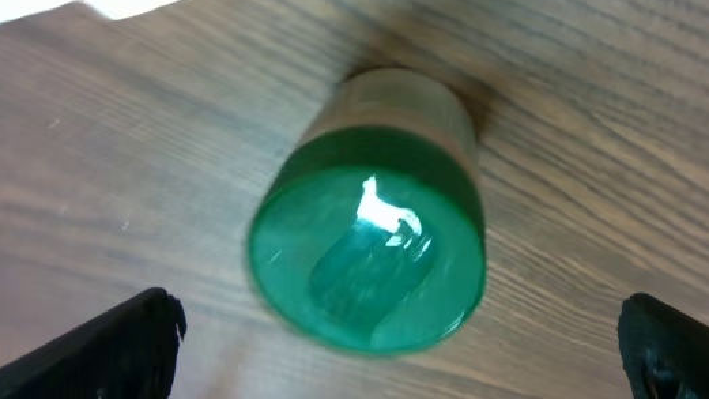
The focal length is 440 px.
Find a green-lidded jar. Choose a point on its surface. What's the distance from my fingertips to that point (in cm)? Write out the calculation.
Where the fingertips would meet: at (407, 314), depth ≈ 9.5 cm
Green-lidded jar: at (368, 234), depth ≈ 11.2 cm
Forward = object depth - fingertip depth = 11.2 - 9.5 = 1.7 cm
Right of the fingertips ≈ -1.0 cm
Down from the fingertips ≈ -1.4 cm
Distance = sqrt(forward^2 + right^2 + down^2) = sqrt(1.7^2 + (-1.0)^2 + (-1.4)^2) = 2.4 cm
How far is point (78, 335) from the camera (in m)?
0.07
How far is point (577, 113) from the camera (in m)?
0.18
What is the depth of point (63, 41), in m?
0.18
